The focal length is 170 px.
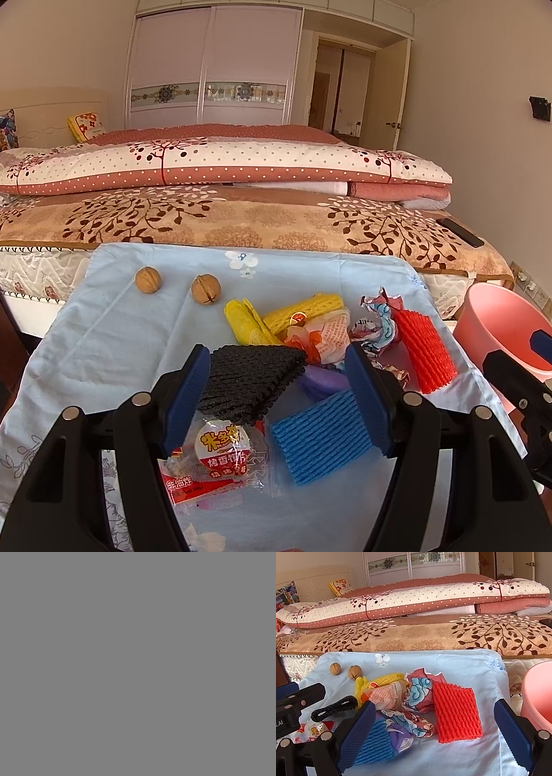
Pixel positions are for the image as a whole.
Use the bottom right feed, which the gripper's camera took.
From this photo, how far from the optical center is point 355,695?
293 millimetres

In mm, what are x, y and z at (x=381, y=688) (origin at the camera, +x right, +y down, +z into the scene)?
(-50, 39, 254)

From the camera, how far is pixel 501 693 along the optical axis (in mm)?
263

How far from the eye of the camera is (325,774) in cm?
5.0

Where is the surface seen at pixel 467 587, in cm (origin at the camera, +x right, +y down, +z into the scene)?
(20.8, -31.1, 59.0)

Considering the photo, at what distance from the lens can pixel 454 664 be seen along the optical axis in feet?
1.197

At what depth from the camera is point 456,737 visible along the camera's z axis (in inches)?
7.50

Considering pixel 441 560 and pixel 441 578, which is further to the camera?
pixel 441 560

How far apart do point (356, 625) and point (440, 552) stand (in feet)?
7.106

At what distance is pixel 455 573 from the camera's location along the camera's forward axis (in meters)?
2.244

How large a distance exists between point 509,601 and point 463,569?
2043mm

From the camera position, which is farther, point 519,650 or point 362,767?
point 519,650

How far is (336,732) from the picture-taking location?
8.0 cm

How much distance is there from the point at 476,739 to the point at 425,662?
233 millimetres

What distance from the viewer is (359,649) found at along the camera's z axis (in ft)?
1.829

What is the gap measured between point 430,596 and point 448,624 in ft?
0.540

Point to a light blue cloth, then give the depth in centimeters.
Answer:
[437, 770], 17.2 centimeters

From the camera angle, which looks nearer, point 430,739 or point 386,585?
point 430,739
